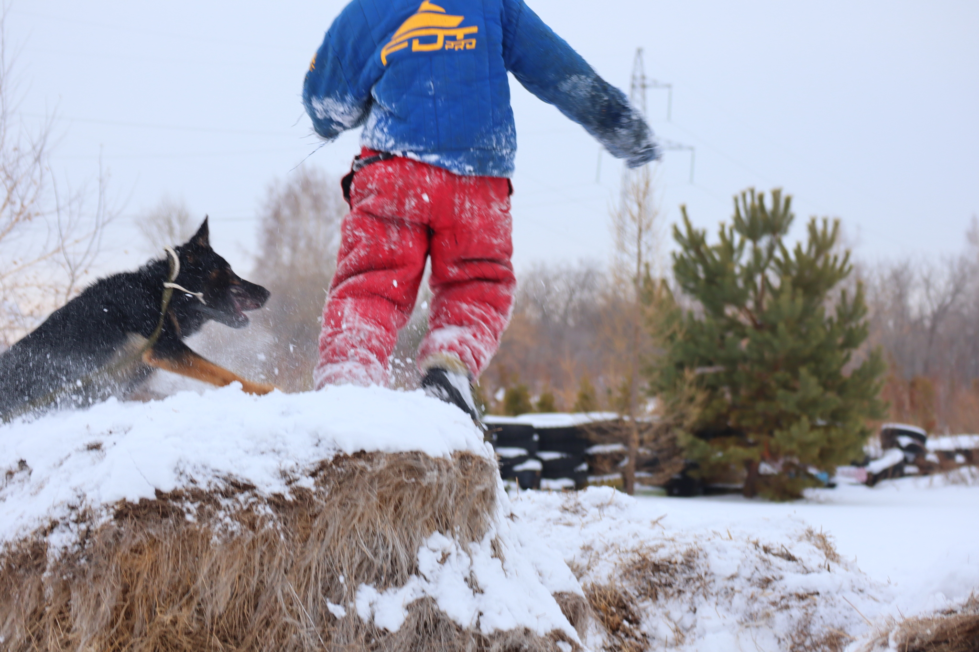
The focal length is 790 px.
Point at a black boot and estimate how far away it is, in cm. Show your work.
Pixel: (451, 389)
Edge pixels: (427, 371), (479, 417)
Size in pixels = sqrt((479 - 427)^2 + (417 - 371)^2) = 69 px
True size ≈ 27.0 cm
Depth = focal length * true size / size in pixels = 790 * 27.0 / 69 = 309.1 cm
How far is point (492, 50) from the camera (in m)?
3.54
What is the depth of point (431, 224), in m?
3.41
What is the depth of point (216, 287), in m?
4.03
